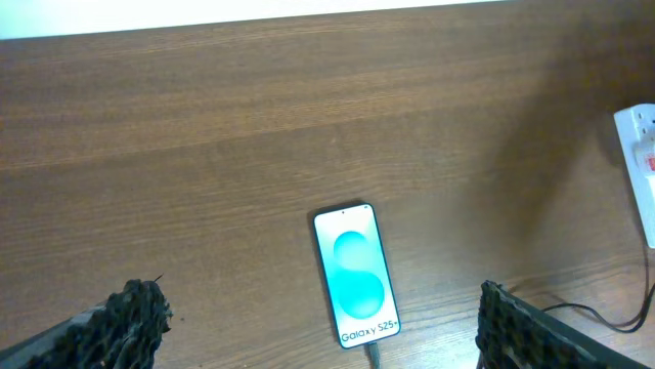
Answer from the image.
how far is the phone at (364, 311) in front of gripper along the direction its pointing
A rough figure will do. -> Around 8 in forward.
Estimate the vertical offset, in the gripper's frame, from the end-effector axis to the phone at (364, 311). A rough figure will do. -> You'd move 9 in down.
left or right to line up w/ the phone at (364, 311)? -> Pretty sure it's right.
